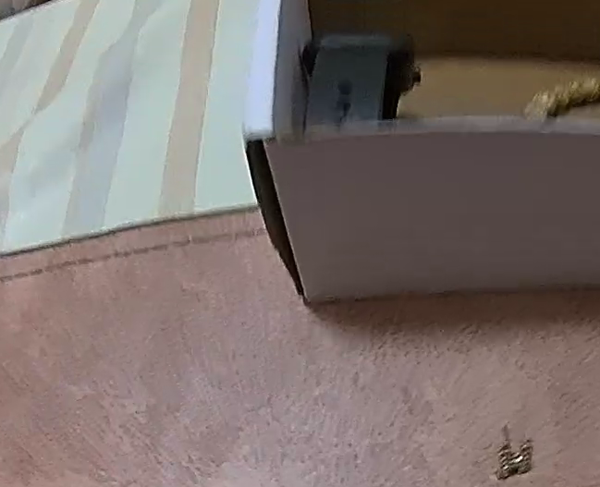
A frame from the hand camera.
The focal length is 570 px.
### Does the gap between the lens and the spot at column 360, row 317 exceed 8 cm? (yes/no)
yes

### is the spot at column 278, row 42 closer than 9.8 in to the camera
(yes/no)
yes

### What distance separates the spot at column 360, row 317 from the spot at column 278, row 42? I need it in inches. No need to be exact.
around 3 in

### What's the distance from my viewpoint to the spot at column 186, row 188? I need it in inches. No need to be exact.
around 8 in

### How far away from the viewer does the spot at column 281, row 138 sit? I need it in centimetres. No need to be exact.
around 11 cm

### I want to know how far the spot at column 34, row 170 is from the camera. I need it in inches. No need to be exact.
around 9 in

